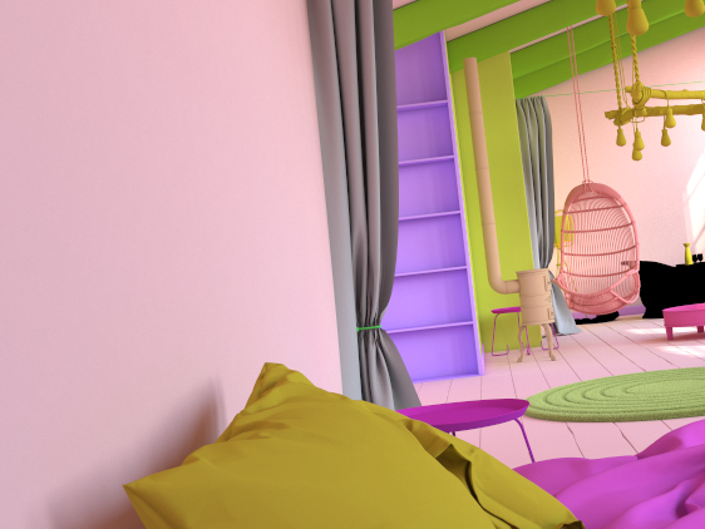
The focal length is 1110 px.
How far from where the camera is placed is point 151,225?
2239mm

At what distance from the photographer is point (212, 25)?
299 centimetres

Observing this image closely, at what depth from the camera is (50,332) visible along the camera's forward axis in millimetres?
1682

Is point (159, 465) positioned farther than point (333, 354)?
No

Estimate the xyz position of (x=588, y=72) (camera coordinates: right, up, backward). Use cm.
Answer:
(314, 256, -1454)

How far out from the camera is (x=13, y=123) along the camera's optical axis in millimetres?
1635

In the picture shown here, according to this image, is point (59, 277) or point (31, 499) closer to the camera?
point (31, 499)

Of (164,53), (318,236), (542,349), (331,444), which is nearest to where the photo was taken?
(331,444)

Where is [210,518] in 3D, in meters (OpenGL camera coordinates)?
(-0.20, -0.36, -1.59)

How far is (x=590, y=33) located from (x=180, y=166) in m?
10.6

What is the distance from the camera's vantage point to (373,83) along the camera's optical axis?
15.7 feet

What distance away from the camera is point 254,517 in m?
1.61

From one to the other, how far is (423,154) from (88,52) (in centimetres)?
771

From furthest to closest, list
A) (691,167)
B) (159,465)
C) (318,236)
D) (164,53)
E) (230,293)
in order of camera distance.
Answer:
(691,167)
(318,236)
(230,293)
(164,53)
(159,465)

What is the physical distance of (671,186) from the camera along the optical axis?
568 inches

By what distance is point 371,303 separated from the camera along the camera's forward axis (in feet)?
16.0

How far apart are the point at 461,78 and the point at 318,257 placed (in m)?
7.48

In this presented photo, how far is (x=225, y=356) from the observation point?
2714 mm

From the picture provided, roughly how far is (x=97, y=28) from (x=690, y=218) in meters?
13.3

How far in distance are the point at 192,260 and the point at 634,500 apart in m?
1.19

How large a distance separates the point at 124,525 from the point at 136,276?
46 centimetres

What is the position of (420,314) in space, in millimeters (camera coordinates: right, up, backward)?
(594, -428, -9613)

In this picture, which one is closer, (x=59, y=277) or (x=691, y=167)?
(x=59, y=277)
